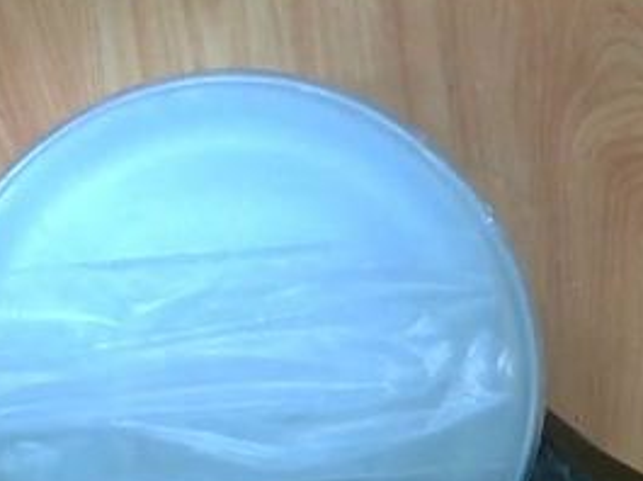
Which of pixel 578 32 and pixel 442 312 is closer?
pixel 442 312

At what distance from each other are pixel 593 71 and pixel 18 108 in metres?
0.127

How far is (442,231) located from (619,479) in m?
0.034

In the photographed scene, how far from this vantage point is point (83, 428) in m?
0.108

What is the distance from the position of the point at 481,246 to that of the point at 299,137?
2.5 cm

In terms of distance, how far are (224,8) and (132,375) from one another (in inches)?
4.91

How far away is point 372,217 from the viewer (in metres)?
0.112

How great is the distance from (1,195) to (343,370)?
46 millimetres

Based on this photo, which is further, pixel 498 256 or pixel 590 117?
pixel 590 117

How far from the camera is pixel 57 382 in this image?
0.108m

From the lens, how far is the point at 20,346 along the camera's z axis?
109mm

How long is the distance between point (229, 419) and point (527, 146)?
0.117 meters

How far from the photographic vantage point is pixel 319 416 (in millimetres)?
108

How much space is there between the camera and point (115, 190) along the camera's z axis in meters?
0.112

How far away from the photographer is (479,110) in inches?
8.10

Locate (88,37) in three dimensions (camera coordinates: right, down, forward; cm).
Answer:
(-5.3, -4.6, 21.3)

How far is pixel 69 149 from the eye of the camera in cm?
11.3

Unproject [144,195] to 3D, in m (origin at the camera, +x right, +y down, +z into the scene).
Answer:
(-0.021, -0.005, 0.111)

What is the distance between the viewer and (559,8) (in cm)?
21.0

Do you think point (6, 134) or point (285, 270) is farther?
point (6, 134)

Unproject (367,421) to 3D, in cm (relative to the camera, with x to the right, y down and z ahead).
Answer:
(0.5, 2.1, 10.8)
